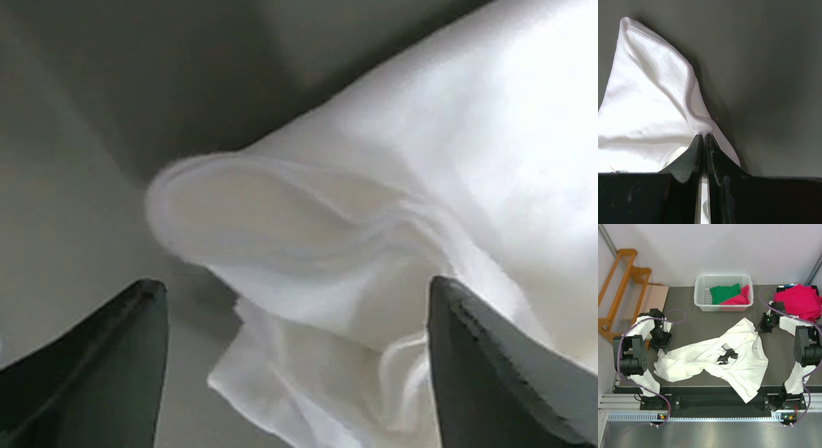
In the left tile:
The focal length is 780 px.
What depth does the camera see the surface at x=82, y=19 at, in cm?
14.1

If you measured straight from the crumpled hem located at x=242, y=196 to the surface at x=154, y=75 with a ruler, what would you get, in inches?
1.3

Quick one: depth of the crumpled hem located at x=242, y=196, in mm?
167

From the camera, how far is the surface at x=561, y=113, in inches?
6.2

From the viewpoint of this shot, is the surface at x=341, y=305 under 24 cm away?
yes

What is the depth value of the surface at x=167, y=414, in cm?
27.3

